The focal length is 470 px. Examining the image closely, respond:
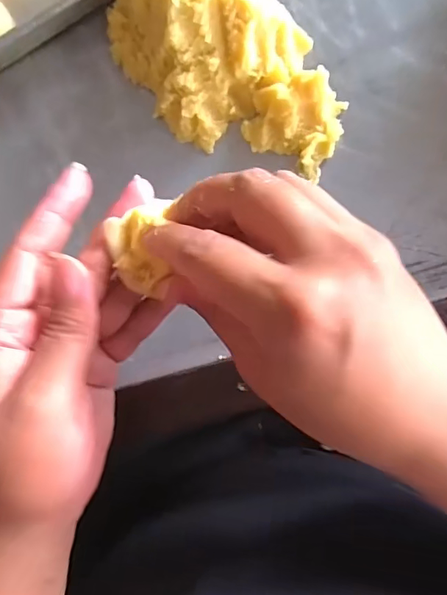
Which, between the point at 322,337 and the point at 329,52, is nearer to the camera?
the point at 322,337

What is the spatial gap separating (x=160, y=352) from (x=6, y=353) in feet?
0.378

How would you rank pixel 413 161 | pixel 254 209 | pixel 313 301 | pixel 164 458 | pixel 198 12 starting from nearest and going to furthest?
pixel 313 301, pixel 254 209, pixel 198 12, pixel 413 161, pixel 164 458

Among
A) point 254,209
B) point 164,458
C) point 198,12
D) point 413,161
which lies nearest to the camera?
point 254,209

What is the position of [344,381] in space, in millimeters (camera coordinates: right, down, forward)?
(43, 30, 167)

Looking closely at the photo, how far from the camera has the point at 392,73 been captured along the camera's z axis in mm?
283

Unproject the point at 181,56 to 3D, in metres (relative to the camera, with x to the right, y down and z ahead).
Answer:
(-0.023, -0.136, 0.267)

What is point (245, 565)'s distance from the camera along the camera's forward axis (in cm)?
24.8

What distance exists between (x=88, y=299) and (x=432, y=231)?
0.662 ft

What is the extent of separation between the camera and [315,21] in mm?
291

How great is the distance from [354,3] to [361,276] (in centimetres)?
21.7

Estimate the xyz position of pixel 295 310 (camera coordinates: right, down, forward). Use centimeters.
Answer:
(2.4, 0.4, 15.7)

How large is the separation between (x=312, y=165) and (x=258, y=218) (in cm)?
12.7

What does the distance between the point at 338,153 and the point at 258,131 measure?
0.051 meters

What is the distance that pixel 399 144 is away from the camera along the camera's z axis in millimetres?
281

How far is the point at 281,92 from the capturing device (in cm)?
27.1

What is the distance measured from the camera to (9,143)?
0.317 meters

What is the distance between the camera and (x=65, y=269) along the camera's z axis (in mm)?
201

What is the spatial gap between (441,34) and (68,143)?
24.1 cm

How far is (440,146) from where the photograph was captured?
0.279 meters

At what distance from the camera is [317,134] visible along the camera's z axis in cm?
28.2

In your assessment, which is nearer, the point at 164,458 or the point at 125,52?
the point at 125,52
